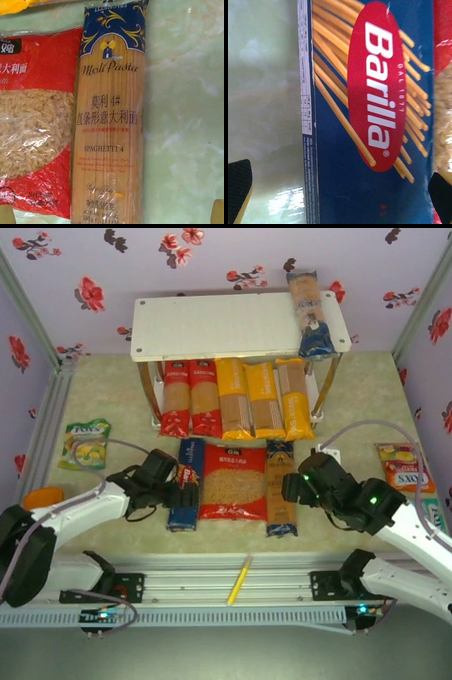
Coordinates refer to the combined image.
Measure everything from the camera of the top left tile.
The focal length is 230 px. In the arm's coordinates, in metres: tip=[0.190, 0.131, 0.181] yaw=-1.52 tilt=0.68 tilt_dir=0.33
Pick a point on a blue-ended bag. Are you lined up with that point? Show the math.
Blue-ended bag: pixel (108, 134)
Where the gripper would land if it went straight down: (146, 187)
Error right in the image ~ -0.034 m
Error up in the image ~ 0.057 m
Image right, in the arm's axes = (cos(yaw), sin(yaw)) = (cos(-1.52), sin(-1.52)) = (0.051, -0.999)
Image up, in the arm's axes = (-sin(yaw), cos(yaw)) = (0.999, 0.051)
Move = error right * image right + error up * image up = -0.034 * (0.051, -0.999) + 0.057 * (0.999, 0.051) = (0.055, 0.037) m
New position = tip + move = (0.190, 0.131) + (0.055, 0.037) = (0.245, 0.168) m
Distance to move = sqrt(0.055**2 + 0.037**2) = 0.066 m
Lined up (within 0.02 m)? 0.066 >= 0.02, so no
